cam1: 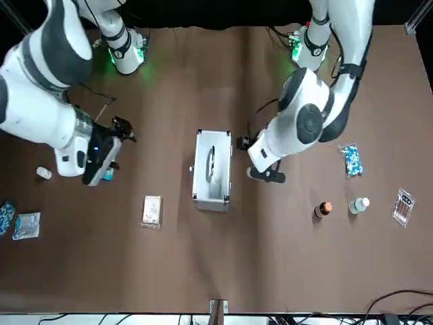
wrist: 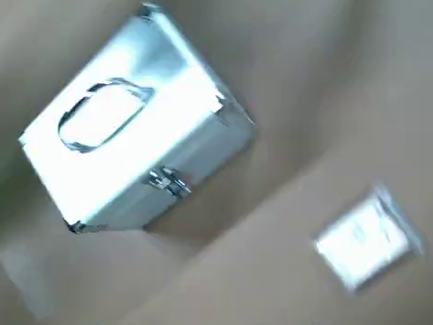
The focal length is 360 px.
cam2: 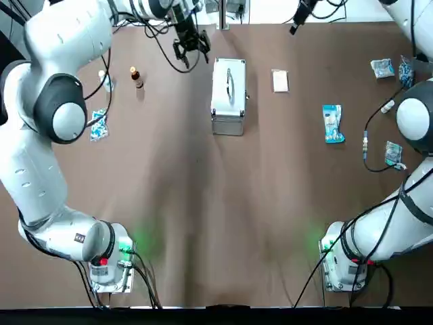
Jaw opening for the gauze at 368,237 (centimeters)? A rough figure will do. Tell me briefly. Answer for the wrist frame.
Around 12 centimeters across.
